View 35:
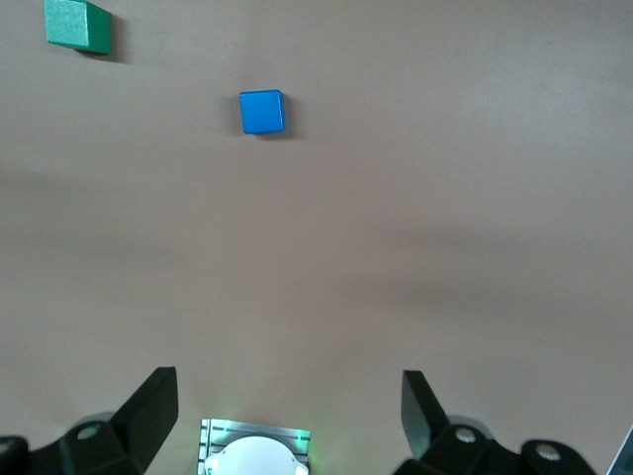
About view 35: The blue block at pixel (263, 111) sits 0.472 m from the camera.
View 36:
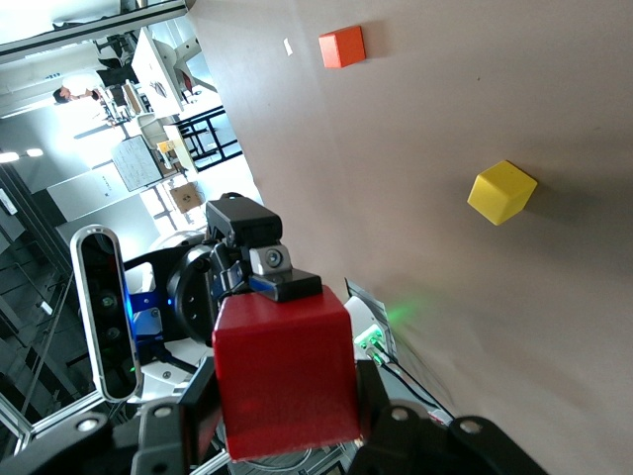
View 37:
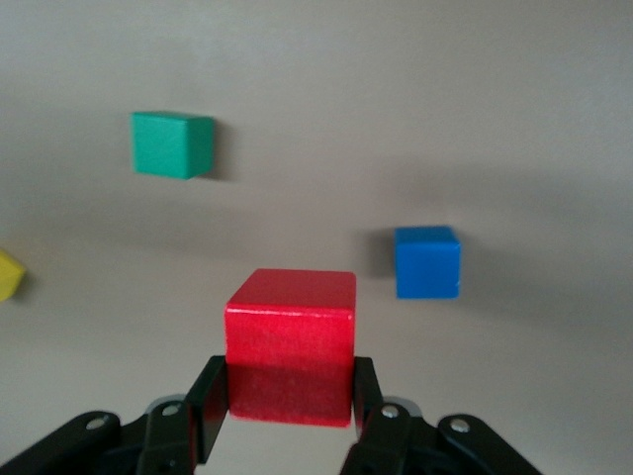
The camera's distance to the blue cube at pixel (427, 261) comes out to 0.308 m.
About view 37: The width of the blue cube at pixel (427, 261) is 0.052 m.
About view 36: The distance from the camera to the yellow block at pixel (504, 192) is 0.438 m.
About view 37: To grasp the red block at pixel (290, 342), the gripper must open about 0.050 m.
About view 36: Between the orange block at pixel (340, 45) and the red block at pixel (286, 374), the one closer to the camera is the red block.
